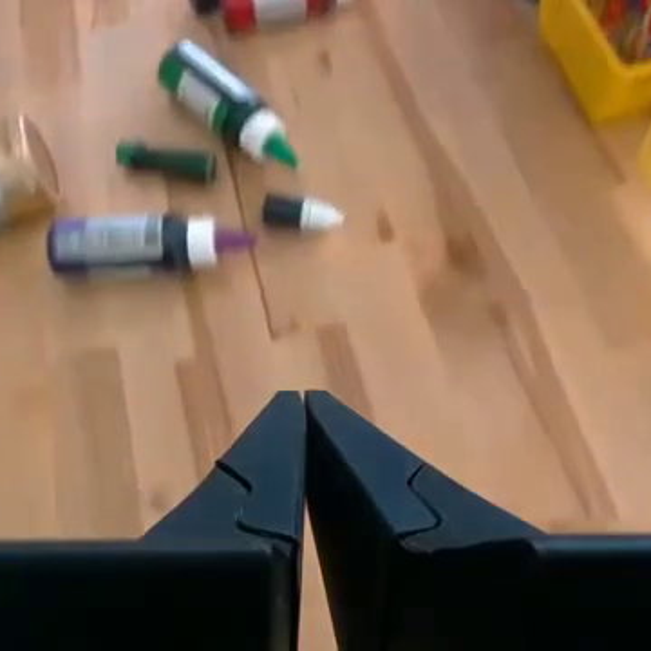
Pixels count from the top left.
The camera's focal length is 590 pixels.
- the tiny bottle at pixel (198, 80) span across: 3 centimetres
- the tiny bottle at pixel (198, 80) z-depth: 37 centimetres
